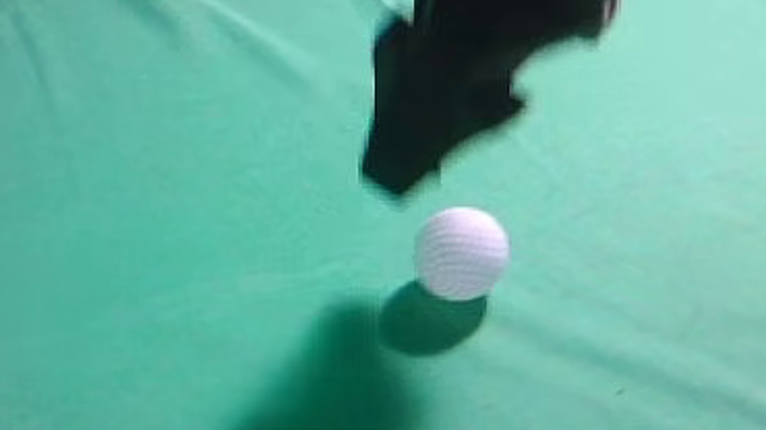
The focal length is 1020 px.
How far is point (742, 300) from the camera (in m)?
0.44
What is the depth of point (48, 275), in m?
0.47
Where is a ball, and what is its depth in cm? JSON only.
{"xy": [460, 244], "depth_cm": 42.0}
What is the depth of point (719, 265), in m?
0.46
